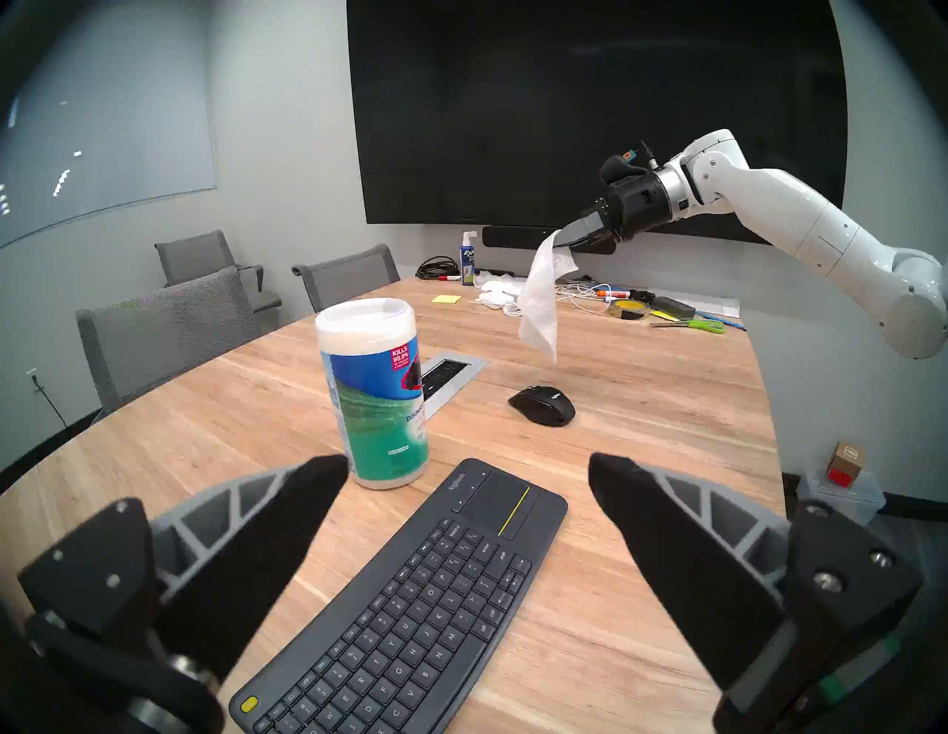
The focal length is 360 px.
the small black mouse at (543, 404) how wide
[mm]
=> 85 mm
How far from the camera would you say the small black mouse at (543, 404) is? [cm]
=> 53.6 cm
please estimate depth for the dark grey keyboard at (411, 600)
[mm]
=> 292 mm
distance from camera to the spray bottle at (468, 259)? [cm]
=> 128.4 cm
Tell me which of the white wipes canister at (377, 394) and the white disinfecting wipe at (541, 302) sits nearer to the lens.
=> The white wipes canister
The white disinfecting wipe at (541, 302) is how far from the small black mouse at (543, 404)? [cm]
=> 15.3 cm
